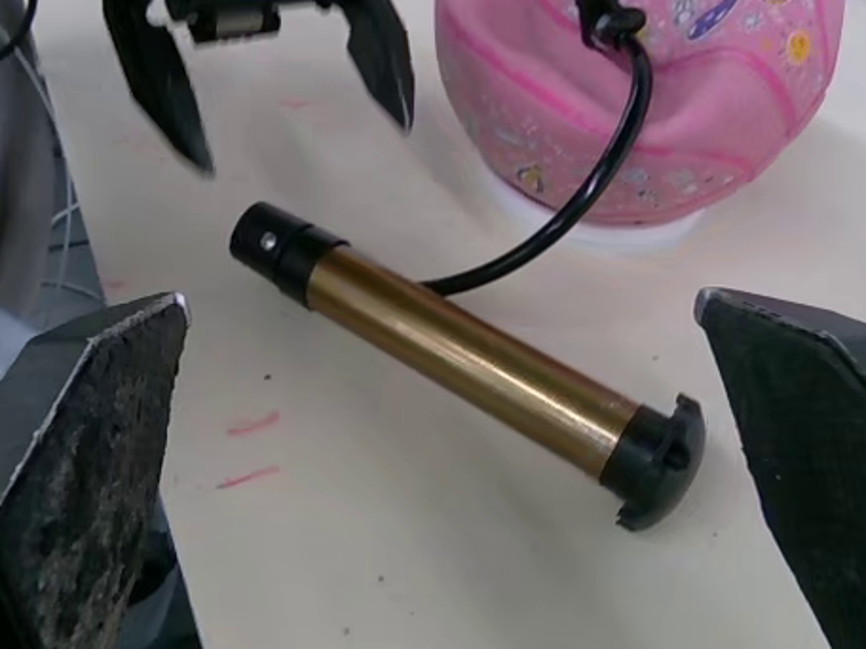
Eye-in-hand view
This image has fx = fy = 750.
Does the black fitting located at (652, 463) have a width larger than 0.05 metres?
nope
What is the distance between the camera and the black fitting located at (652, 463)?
0.222 metres
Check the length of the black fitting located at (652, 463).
0.045 metres
